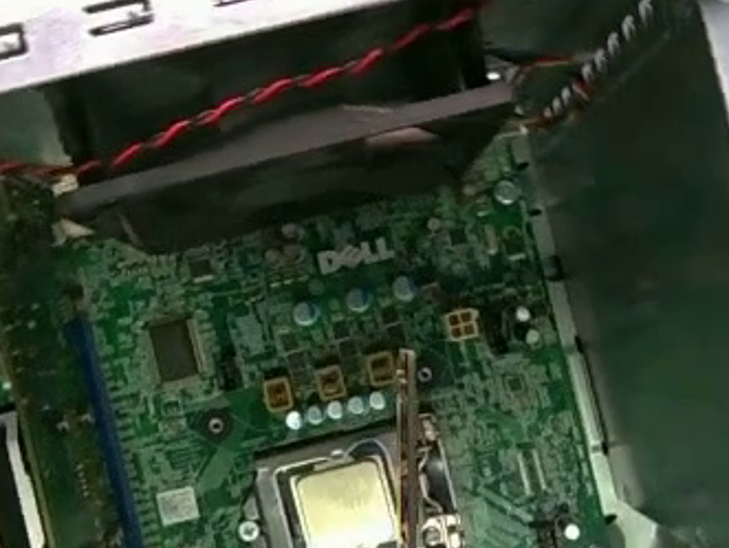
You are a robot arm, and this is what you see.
(1) I want to know how far the surface at (216, 265) is from the camera. (in centimetres)
Solution: 30.8 cm
(2) I want to know how far the upright expansion card seen at (20, 417) is from the camera. (in centimetres)
Solution: 23.1 cm
(3) I want to know how far the surface at (677, 262) is from the camera. (in centimetres)
Solution: 21.3 cm
(4) I want to know how far the surface at (481, 412) is from the camera. (in centimetres)
Solution: 30.7 cm
(5) I want to know how far the surface at (556, 472) is from the camera. (in centimetres)
Solution: 30.6 cm
